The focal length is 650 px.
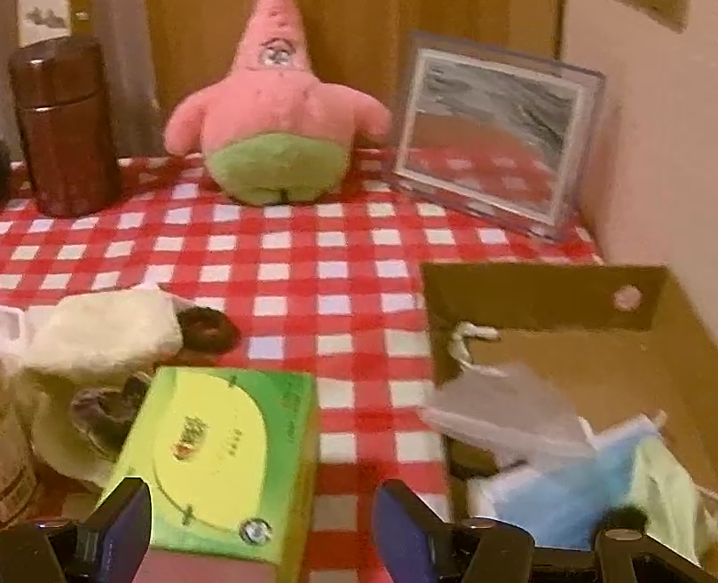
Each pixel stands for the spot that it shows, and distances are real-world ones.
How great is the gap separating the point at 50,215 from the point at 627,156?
62.1 centimetres

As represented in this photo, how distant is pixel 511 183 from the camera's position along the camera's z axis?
0.657 meters

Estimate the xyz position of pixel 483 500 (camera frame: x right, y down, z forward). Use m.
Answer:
(0.063, 0.101, 0.312)

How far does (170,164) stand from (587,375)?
55.9cm

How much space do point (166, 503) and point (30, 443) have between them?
14.0 centimetres

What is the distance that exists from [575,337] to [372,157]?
1.242ft

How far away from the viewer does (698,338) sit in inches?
17.77

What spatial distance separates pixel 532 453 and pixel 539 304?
21.5 centimetres

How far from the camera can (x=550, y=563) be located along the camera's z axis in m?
0.092

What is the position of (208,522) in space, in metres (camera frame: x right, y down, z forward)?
(-0.067, 0.105, 0.284)

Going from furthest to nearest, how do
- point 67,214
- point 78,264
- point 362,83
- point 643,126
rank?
1. point 362,83
2. point 67,214
3. point 78,264
4. point 643,126

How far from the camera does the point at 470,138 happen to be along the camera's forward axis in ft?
2.195

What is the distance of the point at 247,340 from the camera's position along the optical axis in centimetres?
52.5

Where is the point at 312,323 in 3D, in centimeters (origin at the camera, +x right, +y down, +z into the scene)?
(-3.8, 2.6, 54.4)

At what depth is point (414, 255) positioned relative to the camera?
0.632 m

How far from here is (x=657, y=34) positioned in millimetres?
503

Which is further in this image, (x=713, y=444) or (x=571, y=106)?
(x=571, y=106)

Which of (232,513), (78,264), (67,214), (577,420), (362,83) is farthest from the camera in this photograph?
(362,83)

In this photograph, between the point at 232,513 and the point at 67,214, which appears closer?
the point at 232,513

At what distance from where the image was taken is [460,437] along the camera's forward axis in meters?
0.334

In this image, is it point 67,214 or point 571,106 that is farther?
point 67,214

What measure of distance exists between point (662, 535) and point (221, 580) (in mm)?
226

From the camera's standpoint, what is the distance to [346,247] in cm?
64.0
